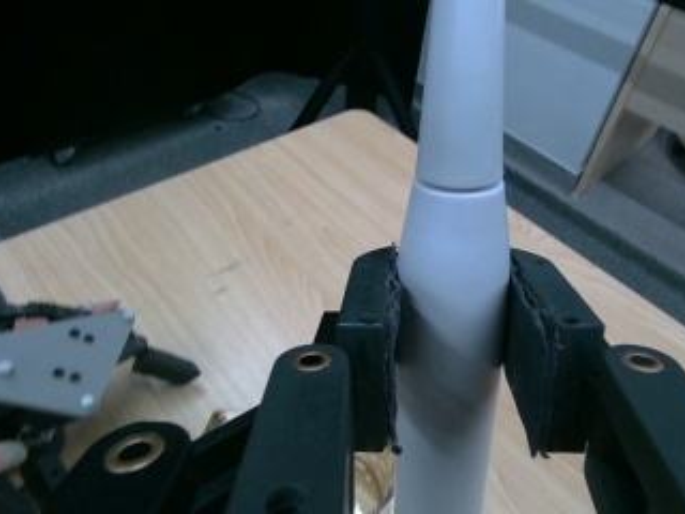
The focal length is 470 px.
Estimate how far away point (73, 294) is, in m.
0.386
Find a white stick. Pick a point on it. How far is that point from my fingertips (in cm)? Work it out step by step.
Where the fingertips would meet: pixel (444, 292), depth ~ 11.2 cm
White stick: pixel (454, 245), depth ~ 8.7 cm
Forward = object depth - fingertip depth = 8.7 - 11.2 = -2.5 cm
Right of the fingertips ~ 0.0 cm
Down from the fingertips ~ -1.1 cm
Straight-line distance = sqrt(forward**2 + right**2 + down**2) = sqrt((-2.5)**2 + 0.0**2 + (-1.1)**2) = 2.7 cm
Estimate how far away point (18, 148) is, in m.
1.242
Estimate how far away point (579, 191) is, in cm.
150.4
